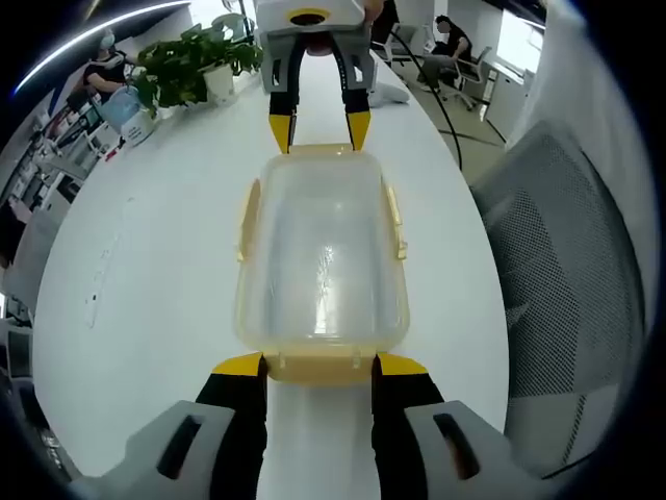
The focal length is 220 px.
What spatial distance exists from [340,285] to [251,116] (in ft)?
1.368

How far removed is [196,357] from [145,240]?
0.207 metres

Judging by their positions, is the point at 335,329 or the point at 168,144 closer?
the point at 335,329

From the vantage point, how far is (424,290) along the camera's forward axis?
203mm

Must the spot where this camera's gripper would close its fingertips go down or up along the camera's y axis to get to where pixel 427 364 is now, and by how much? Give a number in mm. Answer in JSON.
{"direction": "down", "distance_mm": 52}

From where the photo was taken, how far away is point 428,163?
291 millimetres

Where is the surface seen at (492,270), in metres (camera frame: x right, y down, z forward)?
(0.194, 0.021, 0.207)

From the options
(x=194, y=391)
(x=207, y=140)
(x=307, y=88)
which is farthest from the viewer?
(x=307, y=88)

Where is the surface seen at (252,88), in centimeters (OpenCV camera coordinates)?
(-22.8, -49.2, 49.5)

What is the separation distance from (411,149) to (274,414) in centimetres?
38.9

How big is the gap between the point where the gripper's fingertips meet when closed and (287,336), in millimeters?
67

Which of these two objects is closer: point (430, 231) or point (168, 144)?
point (430, 231)

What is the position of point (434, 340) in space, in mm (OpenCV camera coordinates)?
(100, 82, 179)

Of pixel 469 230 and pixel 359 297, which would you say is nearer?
pixel 359 297

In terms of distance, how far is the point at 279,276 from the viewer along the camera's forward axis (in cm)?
20.4

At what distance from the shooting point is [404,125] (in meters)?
0.345

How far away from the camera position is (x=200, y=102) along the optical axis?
43.2cm

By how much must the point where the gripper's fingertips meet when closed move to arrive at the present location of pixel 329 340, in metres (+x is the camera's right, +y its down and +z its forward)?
(0.003, 0.023, 0.052)

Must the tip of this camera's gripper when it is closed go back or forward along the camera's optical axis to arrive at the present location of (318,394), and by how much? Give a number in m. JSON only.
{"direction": "forward", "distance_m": 0.039}

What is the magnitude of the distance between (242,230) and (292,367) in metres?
0.094

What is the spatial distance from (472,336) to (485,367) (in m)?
0.038

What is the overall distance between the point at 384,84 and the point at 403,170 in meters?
0.249

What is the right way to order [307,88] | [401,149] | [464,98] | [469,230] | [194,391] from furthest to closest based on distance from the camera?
[464,98]
[307,88]
[401,149]
[469,230]
[194,391]

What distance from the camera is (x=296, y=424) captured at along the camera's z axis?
0.490 feet

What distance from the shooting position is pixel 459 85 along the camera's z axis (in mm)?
1959

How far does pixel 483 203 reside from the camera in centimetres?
25.8

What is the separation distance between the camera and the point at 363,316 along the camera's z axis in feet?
0.607
